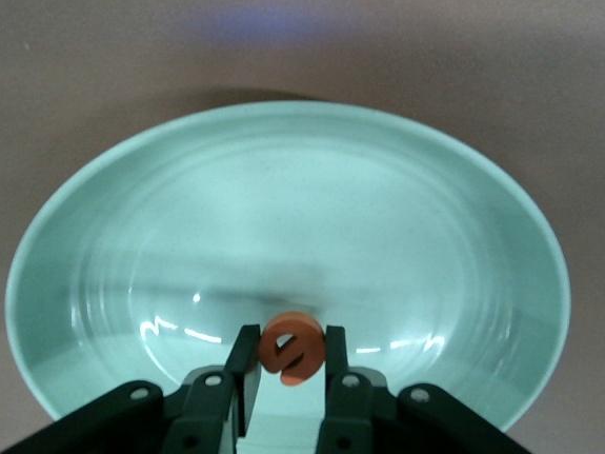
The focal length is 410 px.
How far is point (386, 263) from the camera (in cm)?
15.6
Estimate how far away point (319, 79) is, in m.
0.127
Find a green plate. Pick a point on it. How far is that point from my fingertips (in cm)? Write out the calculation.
Where the fingertips would meet: pixel (294, 351), depth ≈ 16.4 cm
Green plate: pixel (109, 213), depth ≈ 13.4 cm
Forward = object depth - fingertip depth = 13.4 - 16.4 = -3.0 cm
Right of the fingertips ≈ -5.9 cm
Down from the fingertips ≈ -5.6 cm
Straight-line distance = √(forward² + right² + down²) = √((-3.0)² + (-5.9)² + (-5.6)²) = 8.7 cm
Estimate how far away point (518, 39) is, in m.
0.124
